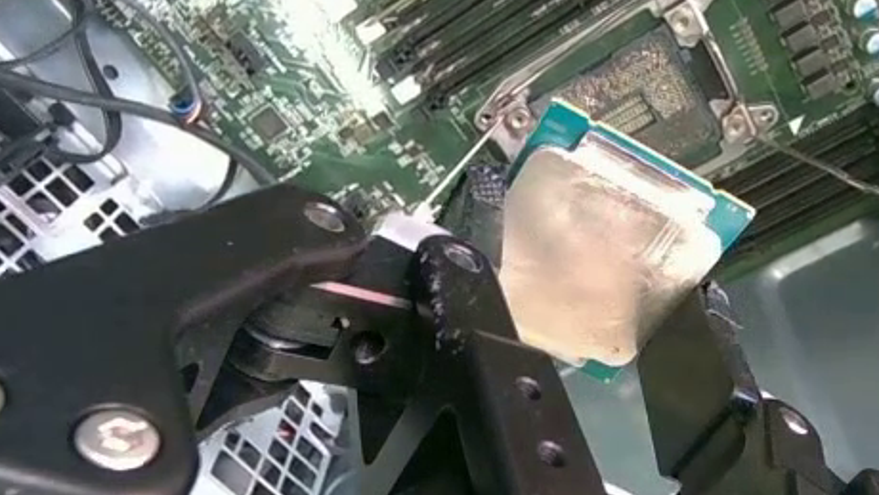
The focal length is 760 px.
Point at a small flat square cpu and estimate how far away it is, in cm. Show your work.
Position in the image: (610, 239)
Endpoints: (505, 196), (680, 297)
Apparent span = √((680 - 505)² + (297 - 196)²) = 202 px
True span ≈ 4.0 cm
Distance = focal length · true span / apparent span = 760 · 4.0 / 202 = 15.0 cm
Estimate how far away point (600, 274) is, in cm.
14.7
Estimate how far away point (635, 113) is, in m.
0.293
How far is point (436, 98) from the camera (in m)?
0.284
